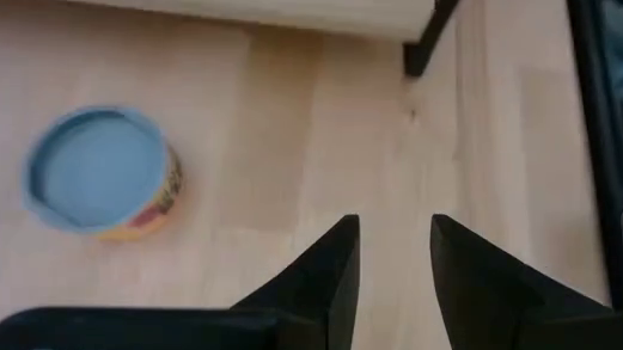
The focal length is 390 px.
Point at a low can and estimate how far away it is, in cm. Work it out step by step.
Pixel: (103, 170)
Endpoints: (89, 232), (120, 107)
Apparent size = √((120 - 89)² + (232 - 107)²) = 129 px
True size ≈ 6.4 cm
Depth = focal length · true size / apparent size = 390 · 6.4 / 129 = 19.3 cm
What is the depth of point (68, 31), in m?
0.245
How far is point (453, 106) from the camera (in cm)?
26.6
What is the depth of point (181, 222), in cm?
21.4
